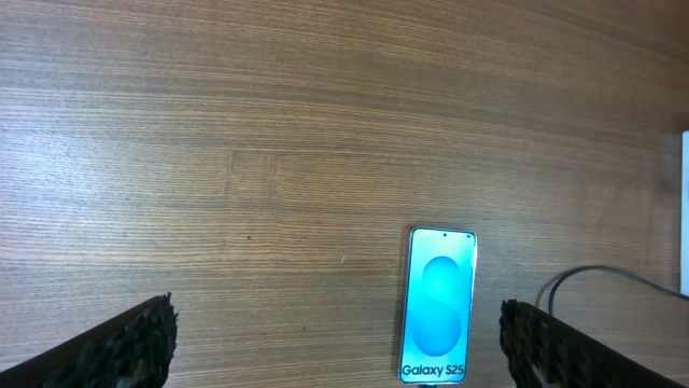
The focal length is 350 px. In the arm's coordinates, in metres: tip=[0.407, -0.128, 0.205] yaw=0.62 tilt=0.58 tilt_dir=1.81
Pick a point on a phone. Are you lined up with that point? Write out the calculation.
Phone: at (441, 263)
Going straight down, the gripper lands at: (284, 252)
Gap right in the image ≈ 0.149 m
Gap up in the image ≈ -0.012 m
Image right, in the arm's axes = (cos(yaw), sin(yaw)) = (cos(0.62), sin(0.62)) = (0.814, 0.581)
Image up, in the arm's axes = (-sin(yaw), cos(yaw)) = (-0.581, 0.814)
Move = gap right · image right + gap up · image up = 0.149 · (0.814, 0.581) + (-0.012) · (-0.581, 0.814) = (0.128, 0.077) m
New position = tip + move = (0.407, -0.128) + (0.128, 0.077) = (0.535, -0.051) m
Length of the move = √(0.128² + 0.077²) = 0.149 m
Lined up (within 0.02 m)? 0.149 ≥ 0.02, so no
